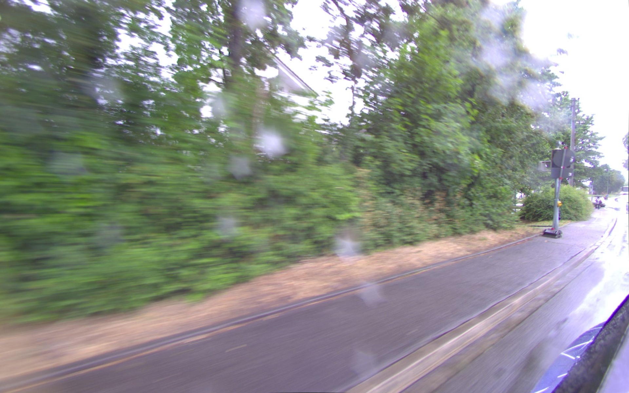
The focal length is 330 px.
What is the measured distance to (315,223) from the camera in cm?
508

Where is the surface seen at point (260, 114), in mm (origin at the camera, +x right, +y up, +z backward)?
(-830, 1273, -5473)

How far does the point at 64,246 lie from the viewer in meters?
3.38

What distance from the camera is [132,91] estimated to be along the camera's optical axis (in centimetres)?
385

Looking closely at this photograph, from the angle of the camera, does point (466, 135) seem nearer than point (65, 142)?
No

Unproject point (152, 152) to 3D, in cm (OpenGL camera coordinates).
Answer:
(-196, 48, -404)

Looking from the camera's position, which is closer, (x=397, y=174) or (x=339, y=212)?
(x=339, y=212)

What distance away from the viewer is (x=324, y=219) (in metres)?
5.47

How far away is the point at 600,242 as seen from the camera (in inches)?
409

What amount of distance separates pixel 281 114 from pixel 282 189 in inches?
46.3

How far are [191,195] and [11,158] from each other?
311 centimetres

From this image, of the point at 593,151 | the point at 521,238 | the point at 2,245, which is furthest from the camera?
the point at 593,151

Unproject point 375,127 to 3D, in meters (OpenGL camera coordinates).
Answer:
(1.59, 1.52, -7.91)

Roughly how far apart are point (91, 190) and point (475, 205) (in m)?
8.94

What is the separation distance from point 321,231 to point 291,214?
3.33 feet

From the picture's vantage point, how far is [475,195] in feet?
29.2

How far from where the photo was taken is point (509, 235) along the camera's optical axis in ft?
30.9

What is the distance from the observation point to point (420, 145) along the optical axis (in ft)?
26.8

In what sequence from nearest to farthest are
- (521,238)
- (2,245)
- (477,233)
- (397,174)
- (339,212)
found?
(2,245) → (339,212) → (397,174) → (477,233) → (521,238)

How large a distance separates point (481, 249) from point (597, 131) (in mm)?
45655

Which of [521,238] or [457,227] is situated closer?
[457,227]

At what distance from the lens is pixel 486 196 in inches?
363

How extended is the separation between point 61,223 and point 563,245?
11.0m
